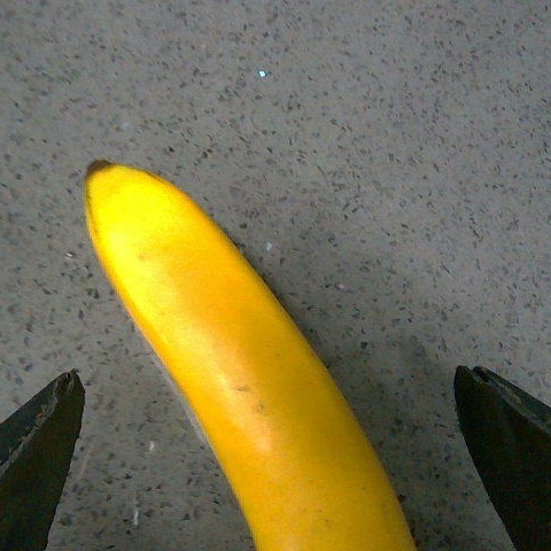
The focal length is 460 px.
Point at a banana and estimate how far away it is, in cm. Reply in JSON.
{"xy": [302, 467], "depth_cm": 10.0}
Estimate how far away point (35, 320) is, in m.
0.140
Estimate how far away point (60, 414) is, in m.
0.090
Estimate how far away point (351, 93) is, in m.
0.177
